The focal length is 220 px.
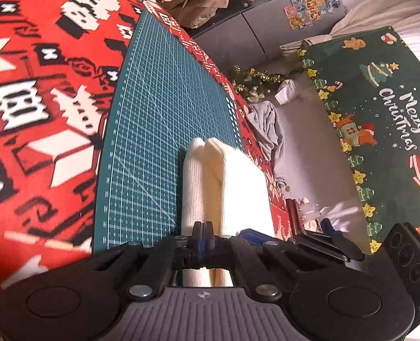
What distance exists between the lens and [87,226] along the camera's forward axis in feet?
0.36

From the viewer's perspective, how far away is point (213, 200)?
0.18m

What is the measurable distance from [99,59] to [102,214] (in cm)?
13.8

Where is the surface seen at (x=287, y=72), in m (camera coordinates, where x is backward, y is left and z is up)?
(-1.455, -0.598, 0.763)

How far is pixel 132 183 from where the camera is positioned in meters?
0.15

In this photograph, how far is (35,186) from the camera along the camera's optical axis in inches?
3.46

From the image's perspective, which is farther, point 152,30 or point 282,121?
point 282,121

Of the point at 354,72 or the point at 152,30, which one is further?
the point at 354,72

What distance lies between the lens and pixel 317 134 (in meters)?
1.24

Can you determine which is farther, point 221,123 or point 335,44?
point 335,44

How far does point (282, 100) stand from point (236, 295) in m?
1.54

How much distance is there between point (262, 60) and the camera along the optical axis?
5.260ft

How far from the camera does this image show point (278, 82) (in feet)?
4.71

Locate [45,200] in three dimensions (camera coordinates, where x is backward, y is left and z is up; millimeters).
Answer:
(-91, 90, -16)

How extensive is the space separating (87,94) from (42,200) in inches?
3.55

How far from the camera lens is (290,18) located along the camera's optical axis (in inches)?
47.94

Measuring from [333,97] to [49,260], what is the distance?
1404mm
